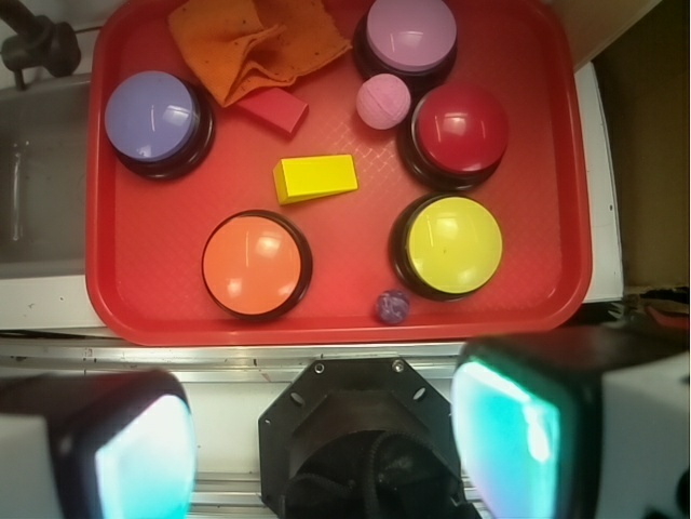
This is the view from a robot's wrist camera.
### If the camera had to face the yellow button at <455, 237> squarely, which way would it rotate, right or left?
right

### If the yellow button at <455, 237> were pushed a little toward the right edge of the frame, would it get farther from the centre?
yes

